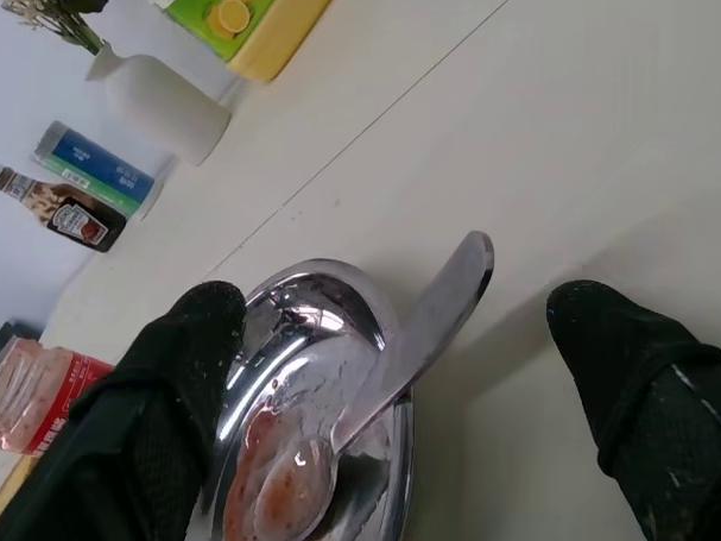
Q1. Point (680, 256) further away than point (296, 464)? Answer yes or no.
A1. no

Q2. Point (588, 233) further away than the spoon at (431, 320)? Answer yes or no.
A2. yes

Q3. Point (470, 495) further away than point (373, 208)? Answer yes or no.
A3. no

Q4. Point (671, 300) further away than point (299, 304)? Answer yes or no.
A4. no

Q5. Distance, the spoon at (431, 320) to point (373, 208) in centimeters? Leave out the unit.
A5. 12.0

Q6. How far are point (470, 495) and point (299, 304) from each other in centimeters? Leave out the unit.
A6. 9.5

